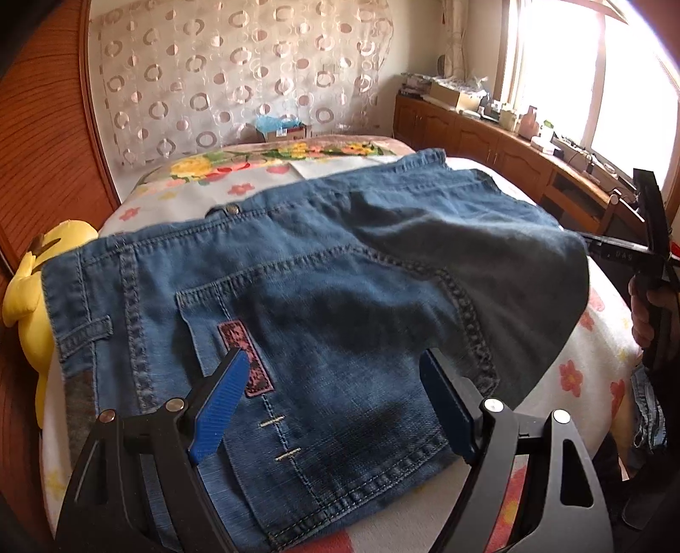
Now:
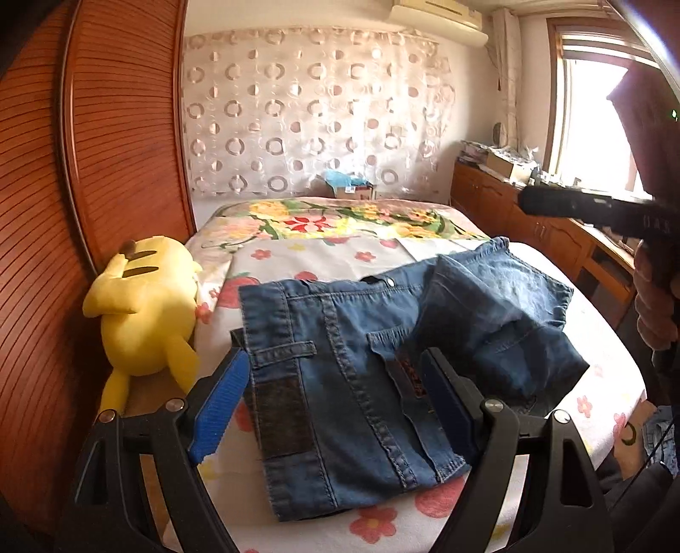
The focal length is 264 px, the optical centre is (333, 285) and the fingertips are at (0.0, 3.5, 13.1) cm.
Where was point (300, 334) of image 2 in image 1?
[97, 309]
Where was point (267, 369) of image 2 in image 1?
[71, 361]
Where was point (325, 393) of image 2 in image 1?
[115, 390]
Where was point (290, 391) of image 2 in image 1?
[86, 389]
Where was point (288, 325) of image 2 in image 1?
[83, 299]
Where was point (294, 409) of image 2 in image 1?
[88, 413]
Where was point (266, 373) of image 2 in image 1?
[70, 366]
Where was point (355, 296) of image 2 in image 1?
[172, 240]
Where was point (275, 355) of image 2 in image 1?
[74, 342]
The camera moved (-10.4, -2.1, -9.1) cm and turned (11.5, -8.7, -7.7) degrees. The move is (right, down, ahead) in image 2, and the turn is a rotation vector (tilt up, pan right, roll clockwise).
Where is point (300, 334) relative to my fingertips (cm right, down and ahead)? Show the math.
Match in image 1: (97, 309)
Lens distortion: too large to triangulate
Depth by eye ~ 22.4 cm
Right of the camera = (x - centre x) * depth / focal length = (300 - 333) * 22.4 / 264 = -2.8 cm
Down from the camera = (y - centre y) * depth / focal length = (334 - 285) * 22.4 / 264 = 4.2 cm
From the fingertips = (right, down, depth) - fingertips = (-2.8, 4.2, 22.4) - (0.0, 3.5, 13.1) = (-2.8, 0.7, 9.3) cm
Between the fingers? no
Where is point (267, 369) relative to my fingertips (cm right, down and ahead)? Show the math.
Match in image 1: (71, 361)
Lens distortion: too large to triangulate
Depth by eye ~ 20.2 cm
Right of the camera ~ -5.4 cm
Down from the camera ~ 6.9 cm
From the fingertips = (right, down, depth) - fingertips = (-5.4, 6.9, 20.2) - (0.0, 3.5, 13.1) = (-5.4, 3.4, 7.1) cm
Between the fingers? no
